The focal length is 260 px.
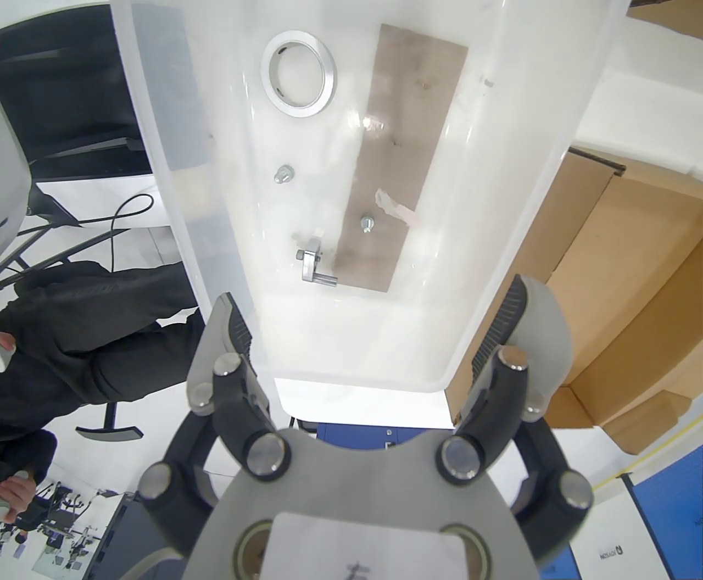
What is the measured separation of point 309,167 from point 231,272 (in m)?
0.14

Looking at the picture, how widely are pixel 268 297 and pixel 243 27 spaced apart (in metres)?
0.23

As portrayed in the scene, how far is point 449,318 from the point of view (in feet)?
1.04

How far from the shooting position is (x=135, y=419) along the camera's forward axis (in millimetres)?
2090

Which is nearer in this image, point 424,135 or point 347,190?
point 424,135

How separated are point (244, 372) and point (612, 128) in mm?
294

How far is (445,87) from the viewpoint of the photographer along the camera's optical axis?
18.0cm

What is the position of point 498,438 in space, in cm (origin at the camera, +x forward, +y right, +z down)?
(6.4, 3.5, 4.0)

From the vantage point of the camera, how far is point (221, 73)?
17.4 centimetres

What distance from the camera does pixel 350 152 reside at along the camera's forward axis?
0.21 meters

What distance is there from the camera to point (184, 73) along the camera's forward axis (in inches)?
6.83

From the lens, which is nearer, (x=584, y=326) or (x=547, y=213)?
(x=547, y=213)

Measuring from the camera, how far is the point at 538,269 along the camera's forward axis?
0.686ft

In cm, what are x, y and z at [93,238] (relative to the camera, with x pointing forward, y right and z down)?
(77.3, -85.7, -13.0)

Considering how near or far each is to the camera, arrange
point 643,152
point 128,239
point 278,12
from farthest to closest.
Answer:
point 128,239 → point 643,152 → point 278,12

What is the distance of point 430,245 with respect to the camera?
0.26 m

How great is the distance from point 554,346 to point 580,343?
34.3cm

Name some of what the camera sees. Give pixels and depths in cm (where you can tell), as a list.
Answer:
- bracket [312, 265]: 24.4 cm
- clear bin [352, 340]
